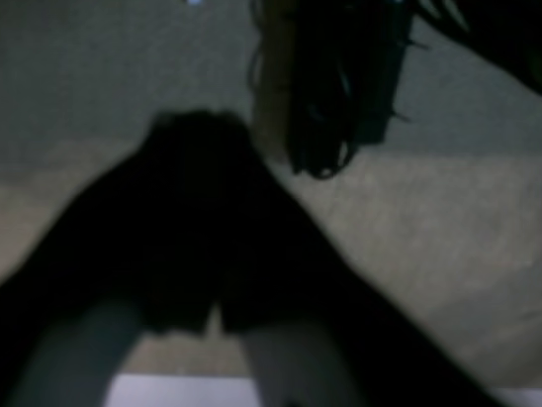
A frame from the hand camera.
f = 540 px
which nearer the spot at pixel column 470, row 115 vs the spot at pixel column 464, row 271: spot at pixel column 470, row 115
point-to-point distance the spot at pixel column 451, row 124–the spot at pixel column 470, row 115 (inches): 0.7
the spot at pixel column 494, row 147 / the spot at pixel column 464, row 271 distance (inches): 6.8
